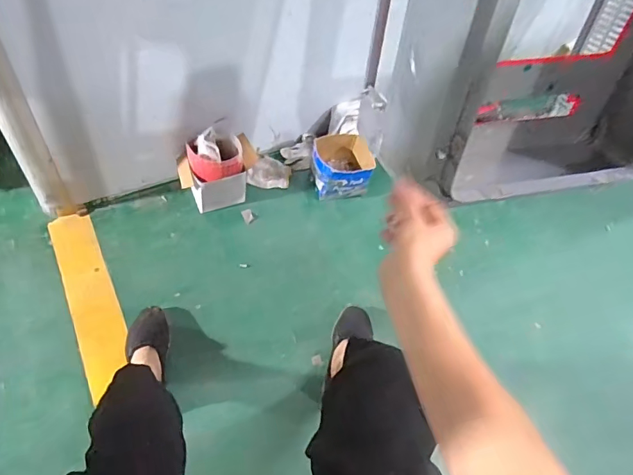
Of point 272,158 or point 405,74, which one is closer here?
point 405,74

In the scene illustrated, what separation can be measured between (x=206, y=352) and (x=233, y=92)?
62.8cm

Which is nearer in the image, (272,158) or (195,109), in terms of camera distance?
(195,109)

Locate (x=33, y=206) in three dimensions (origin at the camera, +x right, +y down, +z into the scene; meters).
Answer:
(-0.746, -0.082, 1.131)

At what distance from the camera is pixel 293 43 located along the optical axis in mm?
1109

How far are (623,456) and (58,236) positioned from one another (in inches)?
61.08

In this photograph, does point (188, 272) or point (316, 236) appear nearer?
point (188, 272)

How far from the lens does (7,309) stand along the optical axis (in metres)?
0.922

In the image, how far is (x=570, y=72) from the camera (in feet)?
2.575

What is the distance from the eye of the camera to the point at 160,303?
3.313ft

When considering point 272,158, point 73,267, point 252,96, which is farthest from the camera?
point 272,158

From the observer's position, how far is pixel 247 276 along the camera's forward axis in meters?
1.091

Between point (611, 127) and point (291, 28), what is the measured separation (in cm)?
68.1

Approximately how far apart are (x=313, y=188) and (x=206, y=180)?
32.2 cm

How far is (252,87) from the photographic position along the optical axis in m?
1.145

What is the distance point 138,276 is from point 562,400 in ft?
3.807

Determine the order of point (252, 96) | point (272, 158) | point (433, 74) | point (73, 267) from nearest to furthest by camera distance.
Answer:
point (433, 74) → point (73, 267) → point (252, 96) → point (272, 158)

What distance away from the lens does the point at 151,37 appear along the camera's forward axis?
36.04 inches

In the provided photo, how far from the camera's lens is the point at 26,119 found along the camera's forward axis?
0.877 m

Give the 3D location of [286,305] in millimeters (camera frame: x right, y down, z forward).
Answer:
(-73, 157, 1040)

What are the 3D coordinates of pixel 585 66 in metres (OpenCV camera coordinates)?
(0.416, -0.266, 0.763)

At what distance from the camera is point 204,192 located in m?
1.136

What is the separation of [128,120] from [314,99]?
1.726 feet
